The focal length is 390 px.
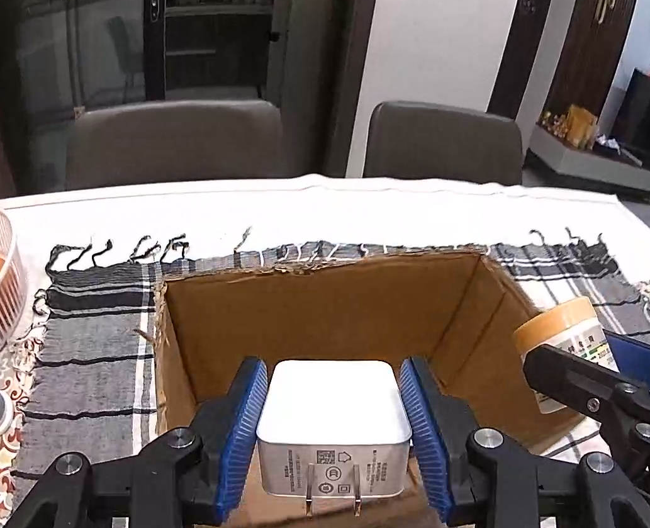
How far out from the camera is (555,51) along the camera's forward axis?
210.5cm

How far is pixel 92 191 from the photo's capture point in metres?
0.526

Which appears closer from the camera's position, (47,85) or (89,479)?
(89,479)

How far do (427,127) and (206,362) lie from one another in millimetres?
600

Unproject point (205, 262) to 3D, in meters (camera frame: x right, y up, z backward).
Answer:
(-0.140, 0.002, -0.439)

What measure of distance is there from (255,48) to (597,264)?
3059 mm

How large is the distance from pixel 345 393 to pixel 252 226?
0.413 metres

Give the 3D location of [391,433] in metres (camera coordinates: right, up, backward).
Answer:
(0.018, -0.046, -0.096)

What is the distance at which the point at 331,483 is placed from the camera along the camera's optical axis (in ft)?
0.317

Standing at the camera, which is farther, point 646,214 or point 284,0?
point 646,214

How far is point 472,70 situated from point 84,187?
4.693 feet

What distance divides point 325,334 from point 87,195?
1.539 ft

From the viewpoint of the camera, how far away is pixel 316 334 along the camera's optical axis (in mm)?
278

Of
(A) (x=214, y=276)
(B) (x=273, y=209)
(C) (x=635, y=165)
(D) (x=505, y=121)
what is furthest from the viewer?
(C) (x=635, y=165)

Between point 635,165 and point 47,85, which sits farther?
point 635,165

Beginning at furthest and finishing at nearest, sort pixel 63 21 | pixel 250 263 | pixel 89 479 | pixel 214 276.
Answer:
pixel 63 21 > pixel 250 263 > pixel 214 276 > pixel 89 479

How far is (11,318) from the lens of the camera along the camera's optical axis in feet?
1.027

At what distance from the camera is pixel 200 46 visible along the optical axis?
8.832 ft

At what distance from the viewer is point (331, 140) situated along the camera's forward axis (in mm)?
1500

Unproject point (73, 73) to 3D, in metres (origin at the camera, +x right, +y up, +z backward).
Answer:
(-0.952, 0.721, -1.106)

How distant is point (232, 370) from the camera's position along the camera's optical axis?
0.925 feet

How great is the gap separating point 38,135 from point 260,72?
2.126 m

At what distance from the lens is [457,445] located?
0.074 m
